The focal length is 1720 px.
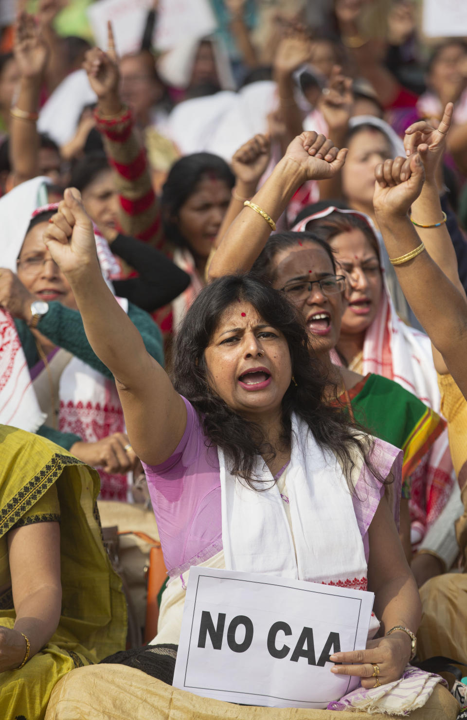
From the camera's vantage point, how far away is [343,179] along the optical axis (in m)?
9.99

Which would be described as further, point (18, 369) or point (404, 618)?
point (18, 369)

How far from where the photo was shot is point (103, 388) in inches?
290

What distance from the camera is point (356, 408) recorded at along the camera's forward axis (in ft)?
20.0

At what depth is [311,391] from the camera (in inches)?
212

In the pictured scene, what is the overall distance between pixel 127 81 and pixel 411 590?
9.30m

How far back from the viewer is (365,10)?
607 inches

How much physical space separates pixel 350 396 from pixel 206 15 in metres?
8.23

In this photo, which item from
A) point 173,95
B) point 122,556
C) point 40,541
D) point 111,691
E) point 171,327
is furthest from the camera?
point 173,95

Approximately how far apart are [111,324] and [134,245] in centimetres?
457

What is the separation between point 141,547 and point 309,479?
176cm

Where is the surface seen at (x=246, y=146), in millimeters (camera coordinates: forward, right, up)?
(7367, 55, 916)

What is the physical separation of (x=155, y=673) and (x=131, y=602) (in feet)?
5.35

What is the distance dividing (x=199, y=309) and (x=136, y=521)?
1.86 meters

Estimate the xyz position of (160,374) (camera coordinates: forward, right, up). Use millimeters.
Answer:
(4406, -188, -38)

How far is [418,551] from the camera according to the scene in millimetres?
6824

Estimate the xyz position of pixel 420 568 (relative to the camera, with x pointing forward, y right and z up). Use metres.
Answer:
(6.60, 0.72, -0.80)

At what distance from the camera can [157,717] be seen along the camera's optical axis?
421cm

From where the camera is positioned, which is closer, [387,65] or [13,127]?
[13,127]

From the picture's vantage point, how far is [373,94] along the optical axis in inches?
515

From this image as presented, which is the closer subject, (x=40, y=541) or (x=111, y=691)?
(x=111, y=691)

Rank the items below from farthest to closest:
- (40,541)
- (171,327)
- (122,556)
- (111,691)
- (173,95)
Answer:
(173,95)
(171,327)
(122,556)
(40,541)
(111,691)

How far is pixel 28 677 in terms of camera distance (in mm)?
4570
